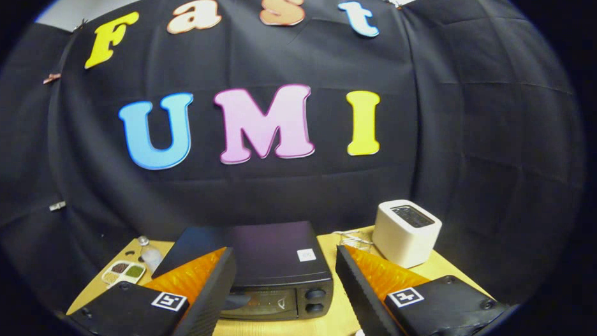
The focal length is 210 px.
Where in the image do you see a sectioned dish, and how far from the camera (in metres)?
(123, 272), 0.413 metres

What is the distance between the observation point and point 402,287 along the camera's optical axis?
78mm

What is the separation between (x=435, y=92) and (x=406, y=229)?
84.1 cm

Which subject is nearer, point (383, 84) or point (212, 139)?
point (212, 139)

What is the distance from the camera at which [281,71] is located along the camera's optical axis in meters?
0.726

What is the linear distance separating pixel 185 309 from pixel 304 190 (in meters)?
0.772

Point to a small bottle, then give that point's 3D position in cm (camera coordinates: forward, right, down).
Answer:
[149, 255], at (38.1, -36.8, 25.9)

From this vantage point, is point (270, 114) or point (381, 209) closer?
point (381, 209)

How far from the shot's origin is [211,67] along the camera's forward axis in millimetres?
657

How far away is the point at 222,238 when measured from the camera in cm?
43.4

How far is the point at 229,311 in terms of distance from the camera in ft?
0.981

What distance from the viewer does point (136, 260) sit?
51.3 cm

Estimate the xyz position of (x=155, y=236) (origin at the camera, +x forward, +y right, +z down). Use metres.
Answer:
(0.703, -0.611, 0.345)

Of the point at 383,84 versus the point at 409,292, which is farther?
the point at 383,84

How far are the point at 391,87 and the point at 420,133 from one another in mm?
301

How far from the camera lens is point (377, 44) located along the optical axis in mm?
803

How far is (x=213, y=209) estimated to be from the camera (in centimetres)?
76.2

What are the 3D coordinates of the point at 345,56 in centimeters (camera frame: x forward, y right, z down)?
(77.7, 21.6, -55.6)

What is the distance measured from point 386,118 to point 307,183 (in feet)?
1.612
